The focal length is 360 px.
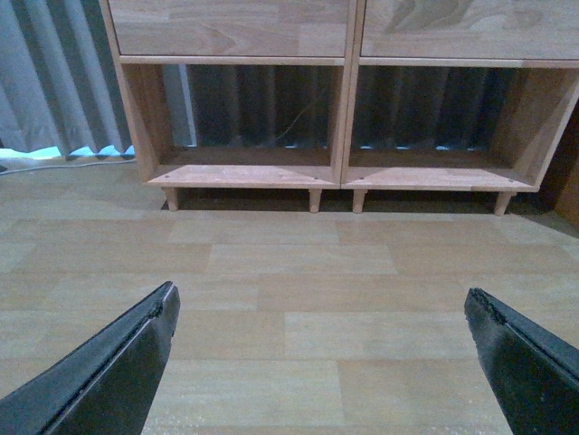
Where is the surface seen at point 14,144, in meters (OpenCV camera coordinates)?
(-1.076, -0.304, 1.397)

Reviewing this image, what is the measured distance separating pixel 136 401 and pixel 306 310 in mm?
733

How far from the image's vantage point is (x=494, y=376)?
3.47 inches

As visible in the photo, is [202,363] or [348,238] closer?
[202,363]

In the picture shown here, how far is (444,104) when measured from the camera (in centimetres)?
132.2

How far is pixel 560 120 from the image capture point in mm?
1019

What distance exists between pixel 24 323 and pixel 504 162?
1.50m

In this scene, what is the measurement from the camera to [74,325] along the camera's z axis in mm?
748

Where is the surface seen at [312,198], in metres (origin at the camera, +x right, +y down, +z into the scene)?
(0.075, -0.076, 1.171)

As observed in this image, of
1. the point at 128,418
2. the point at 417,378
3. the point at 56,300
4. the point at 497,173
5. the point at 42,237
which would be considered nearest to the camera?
the point at 128,418

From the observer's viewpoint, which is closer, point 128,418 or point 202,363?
point 128,418

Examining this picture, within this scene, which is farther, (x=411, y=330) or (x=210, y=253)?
(x=210, y=253)

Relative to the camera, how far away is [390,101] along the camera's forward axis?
1280 millimetres

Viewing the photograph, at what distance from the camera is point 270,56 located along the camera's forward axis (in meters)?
0.89

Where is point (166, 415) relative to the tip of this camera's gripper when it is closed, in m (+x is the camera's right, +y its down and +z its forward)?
(-0.213, 0.298, 0.491)

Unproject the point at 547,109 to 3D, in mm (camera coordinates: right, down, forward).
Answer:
(770, -337, 1065)

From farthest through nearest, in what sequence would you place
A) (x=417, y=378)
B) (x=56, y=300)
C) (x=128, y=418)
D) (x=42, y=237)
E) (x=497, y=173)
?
(x=497, y=173)
(x=42, y=237)
(x=56, y=300)
(x=417, y=378)
(x=128, y=418)

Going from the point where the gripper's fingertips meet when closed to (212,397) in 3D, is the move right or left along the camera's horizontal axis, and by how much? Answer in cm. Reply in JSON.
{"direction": "left", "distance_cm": 14.2}

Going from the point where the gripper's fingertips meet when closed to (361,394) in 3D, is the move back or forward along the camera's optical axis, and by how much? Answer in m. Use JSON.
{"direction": "forward", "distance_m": 0.528}

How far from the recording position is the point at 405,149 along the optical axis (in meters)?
1.39

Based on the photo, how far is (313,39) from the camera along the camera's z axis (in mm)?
876

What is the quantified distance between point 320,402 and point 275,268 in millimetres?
364

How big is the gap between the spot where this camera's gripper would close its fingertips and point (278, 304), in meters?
0.72

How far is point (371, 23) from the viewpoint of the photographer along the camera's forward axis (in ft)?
2.80

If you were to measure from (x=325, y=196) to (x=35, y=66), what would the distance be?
1.10m

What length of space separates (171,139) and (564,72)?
3.982 feet

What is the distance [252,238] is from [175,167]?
1.394ft
